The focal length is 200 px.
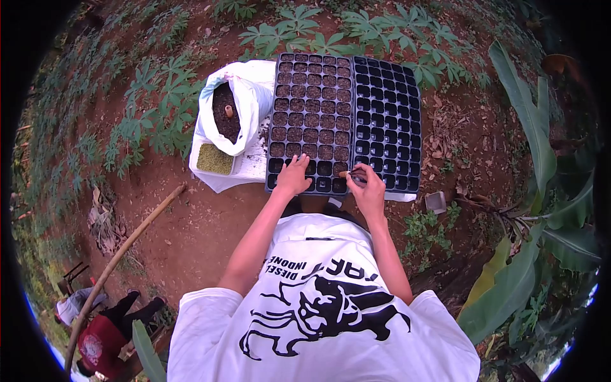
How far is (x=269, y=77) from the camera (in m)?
0.642

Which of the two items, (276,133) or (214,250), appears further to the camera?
(214,250)

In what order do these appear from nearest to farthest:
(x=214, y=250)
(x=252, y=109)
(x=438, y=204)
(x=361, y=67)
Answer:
(x=252, y=109)
(x=361, y=67)
(x=438, y=204)
(x=214, y=250)

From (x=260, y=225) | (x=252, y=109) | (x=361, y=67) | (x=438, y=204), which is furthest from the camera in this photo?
(x=438, y=204)

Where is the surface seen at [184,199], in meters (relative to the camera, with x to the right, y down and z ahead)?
(-1.046, 0.032, 1.396)

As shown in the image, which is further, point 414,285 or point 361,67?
point 414,285

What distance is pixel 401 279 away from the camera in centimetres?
38.5

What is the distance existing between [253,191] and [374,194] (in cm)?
110.7

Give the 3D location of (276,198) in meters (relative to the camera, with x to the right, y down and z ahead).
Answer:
(-0.079, 0.007, 0.458)

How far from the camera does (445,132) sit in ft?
4.192

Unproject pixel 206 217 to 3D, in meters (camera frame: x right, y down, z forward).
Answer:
(-0.863, 0.177, 1.461)

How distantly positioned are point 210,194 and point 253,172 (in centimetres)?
97.8

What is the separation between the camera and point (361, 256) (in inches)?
14.63

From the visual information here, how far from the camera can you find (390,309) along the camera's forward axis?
0.768 feet

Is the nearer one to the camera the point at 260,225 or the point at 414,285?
the point at 260,225

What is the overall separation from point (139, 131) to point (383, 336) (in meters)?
1.114

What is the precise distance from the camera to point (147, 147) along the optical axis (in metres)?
1.238

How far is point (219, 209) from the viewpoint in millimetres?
1442

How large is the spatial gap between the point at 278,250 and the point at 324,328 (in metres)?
0.188

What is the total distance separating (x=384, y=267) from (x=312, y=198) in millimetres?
1017

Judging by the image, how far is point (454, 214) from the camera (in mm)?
824

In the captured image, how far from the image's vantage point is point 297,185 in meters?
0.494

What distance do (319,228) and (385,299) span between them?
23.5 cm
